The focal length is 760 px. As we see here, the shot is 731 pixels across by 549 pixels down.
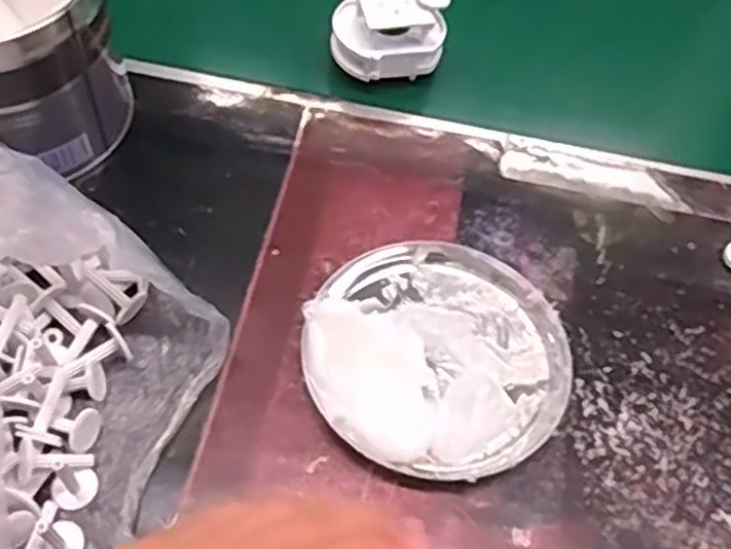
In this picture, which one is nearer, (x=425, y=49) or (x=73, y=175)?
(x=73, y=175)

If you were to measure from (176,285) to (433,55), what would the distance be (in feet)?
0.784

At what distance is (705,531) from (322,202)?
0.826 feet

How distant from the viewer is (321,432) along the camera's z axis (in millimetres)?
360

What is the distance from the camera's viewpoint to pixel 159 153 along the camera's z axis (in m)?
0.455

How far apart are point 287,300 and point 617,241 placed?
7.47 inches

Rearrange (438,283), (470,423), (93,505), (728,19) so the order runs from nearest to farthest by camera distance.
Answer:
(93,505)
(470,423)
(438,283)
(728,19)

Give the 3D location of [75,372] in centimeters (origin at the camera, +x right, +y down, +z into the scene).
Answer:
(-13.8, 4.7, 35.1)

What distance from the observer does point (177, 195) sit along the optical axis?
436 mm

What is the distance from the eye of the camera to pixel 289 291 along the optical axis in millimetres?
402

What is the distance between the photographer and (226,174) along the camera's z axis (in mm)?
447

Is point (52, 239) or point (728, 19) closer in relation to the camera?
point (52, 239)

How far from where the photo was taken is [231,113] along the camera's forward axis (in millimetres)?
476

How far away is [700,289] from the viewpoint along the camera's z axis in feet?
1.402

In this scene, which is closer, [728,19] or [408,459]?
[408,459]

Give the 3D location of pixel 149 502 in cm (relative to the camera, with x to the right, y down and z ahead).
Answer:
(-9.8, 10.3, 33.3)

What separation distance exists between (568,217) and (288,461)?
0.710 feet

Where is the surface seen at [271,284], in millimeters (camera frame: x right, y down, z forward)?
(-51, 6, 403)

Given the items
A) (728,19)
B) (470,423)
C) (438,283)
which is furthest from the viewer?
(728,19)

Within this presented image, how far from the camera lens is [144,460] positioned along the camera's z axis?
13.41 inches

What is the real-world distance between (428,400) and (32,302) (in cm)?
19.9

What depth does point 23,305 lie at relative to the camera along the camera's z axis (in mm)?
354

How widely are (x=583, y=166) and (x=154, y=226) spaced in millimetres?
257
